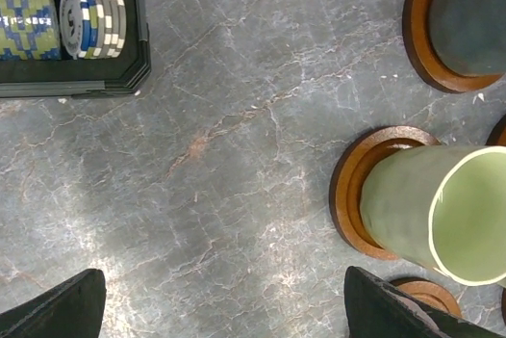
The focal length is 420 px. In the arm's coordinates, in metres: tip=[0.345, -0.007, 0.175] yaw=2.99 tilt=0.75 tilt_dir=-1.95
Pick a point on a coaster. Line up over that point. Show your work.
Coaster: at (387, 141)
Going straight down, the gripper lands at: (178, 217)
Offset right in the image: about 0.164 m
Offset up in the image: about 0.055 m
Image right, in the arm's axes = (cos(yaw), sin(yaw)) = (cos(2.99), sin(2.99)) = (-0.989, 0.151)
Image up, in the arm's axes = (-sin(yaw), cos(yaw)) = (-0.151, -0.989)
Move = offset right * image right + offset up * image up = 0.164 * (-0.989, 0.151) + 0.055 * (-0.151, -0.989) = (-0.171, -0.030) m
Goal = tip + move = (0.345, -0.007) + (-0.171, -0.030) = (0.174, -0.037) m
Distance to move = sqrt((-0.171)^2 + (-0.030)^2) = 0.174 m
Lined up already (within 0.02 m)? 0.174 >= 0.02, so no
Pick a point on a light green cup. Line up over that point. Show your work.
Light green cup: at (451, 201)
Going straight down, the gripper lands at: (178, 217)
Offset right in the image: about 0.212 m
Offset up in the image: about 0.008 m
Image right, in the arm's axes = (cos(yaw), sin(yaw)) = (cos(2.99), sin(2.99)) = (-0.989, 0.151)
Image up, in the arm's axes = (-sin(yaw), cos(yaw)) = (-0.151, -0.989)
Move = offset right * image right + offset up * image up = 0.212 * (-0.989, 0.151) + 0.008 * (-0.151, -0.989) = (-0.211, 0.024) m
Goal = tip + move = (0.345, -0.007) + (-0.211, 0.024) = (0.134, 0.017) m
Distance to move = sqrt((-0.211)^2 + 0.024^2) = 0.212 m
Lined up already (within 0.02 m)? 0.212 >= 0.02, so no
